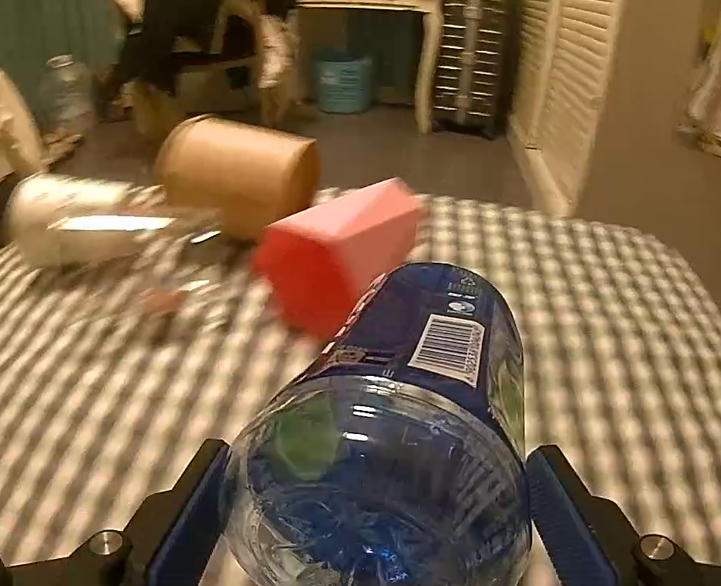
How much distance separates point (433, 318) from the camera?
128mm

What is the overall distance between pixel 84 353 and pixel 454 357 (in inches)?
8.61

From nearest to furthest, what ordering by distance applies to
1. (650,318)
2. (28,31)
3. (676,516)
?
(676,516) < (650,318) < (28,31)

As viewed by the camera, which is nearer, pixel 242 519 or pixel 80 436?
pixel 242 519

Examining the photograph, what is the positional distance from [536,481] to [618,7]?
40.91 inches

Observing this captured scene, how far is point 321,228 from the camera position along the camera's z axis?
226 millimetres

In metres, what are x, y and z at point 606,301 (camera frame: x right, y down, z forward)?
(0.160, 0.004, 0.283)

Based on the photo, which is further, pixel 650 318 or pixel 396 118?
pixel 396 118

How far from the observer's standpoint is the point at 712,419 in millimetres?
200

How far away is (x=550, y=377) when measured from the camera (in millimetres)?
229

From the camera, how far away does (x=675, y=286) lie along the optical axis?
0.300 metres

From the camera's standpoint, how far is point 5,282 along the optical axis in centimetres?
28.9

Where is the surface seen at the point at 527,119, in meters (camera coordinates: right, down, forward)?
(0.652, -0.694, 1.726)

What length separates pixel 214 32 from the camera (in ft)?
4.148

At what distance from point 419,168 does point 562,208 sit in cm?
66.6

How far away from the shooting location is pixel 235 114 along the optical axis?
7.049 feet

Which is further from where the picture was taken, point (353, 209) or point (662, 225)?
point (662, 225)

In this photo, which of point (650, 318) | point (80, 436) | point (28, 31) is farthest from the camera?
point (28, 31)

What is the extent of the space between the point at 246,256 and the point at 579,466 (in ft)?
0.777

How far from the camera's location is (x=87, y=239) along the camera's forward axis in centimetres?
28.1

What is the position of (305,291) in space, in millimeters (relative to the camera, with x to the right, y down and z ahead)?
(-28, -1, 239)

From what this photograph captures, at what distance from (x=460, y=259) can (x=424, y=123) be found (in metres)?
1.923

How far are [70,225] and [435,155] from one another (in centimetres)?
174.8
